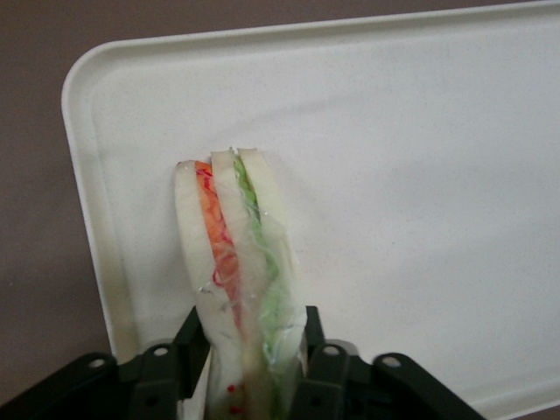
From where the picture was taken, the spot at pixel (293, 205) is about 21 centimeters away.
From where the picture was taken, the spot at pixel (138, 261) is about 19 centimeters away.
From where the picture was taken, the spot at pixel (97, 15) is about 19 centimeters away.
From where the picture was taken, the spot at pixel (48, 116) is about 19 centimeters away.
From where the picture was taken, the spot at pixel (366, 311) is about 22 centimeters away.
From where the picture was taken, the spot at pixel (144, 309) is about 19 centimeters away.
